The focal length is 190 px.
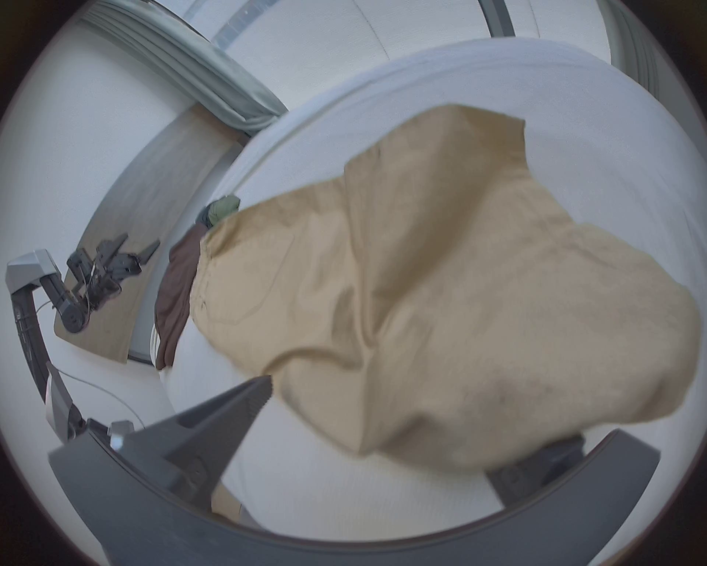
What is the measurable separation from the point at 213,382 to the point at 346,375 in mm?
220

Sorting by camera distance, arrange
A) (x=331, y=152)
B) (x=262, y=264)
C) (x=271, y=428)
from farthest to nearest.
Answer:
(x=331, y=152)
(x=262, y=264)
(x=271, y=428)

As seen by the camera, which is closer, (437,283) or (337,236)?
(437,283)

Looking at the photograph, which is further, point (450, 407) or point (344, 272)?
point (344, 272)

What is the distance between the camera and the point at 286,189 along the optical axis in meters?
0.300

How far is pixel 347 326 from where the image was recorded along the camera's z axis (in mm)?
132

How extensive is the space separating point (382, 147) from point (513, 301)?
151mm

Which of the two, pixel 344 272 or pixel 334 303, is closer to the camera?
pixel 334 303

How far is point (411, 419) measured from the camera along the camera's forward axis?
92mm

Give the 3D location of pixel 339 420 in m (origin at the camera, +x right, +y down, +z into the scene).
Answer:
(-0.010, 0.097, 0.118)

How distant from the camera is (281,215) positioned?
222 millimetres

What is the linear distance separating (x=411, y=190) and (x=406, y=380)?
0.414ft

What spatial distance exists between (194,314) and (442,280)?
1.058ft

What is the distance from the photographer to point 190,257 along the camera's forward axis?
0.397m

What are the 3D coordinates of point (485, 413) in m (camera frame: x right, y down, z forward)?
(0.073, 0.071, 0.079)

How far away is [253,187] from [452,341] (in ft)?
1.753

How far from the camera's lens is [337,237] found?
17.6cm

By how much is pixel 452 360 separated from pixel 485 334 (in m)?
0.025

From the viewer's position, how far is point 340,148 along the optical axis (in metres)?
0.268

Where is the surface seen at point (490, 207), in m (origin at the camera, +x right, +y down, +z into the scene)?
(0.103, -0.057, 0.118)

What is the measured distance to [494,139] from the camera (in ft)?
0.337

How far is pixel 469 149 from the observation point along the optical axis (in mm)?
107

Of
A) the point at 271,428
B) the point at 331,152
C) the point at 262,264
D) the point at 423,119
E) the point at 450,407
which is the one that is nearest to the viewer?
the point at 450,407
